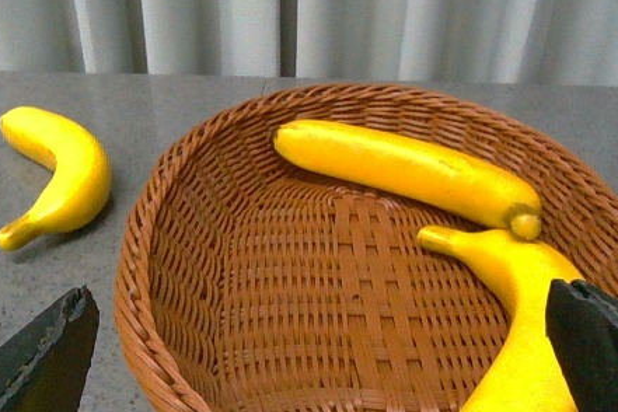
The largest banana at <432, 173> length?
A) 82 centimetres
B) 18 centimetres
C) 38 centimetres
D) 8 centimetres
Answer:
B) 18 centimetres
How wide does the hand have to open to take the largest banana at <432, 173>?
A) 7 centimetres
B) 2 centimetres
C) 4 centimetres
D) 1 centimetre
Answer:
C) 4 centimetres
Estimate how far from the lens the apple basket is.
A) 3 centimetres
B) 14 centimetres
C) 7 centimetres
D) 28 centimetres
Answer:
D) 28 centimetres
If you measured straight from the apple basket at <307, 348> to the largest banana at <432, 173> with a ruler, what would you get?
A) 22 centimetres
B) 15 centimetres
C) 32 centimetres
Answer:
B) 15 centimetres
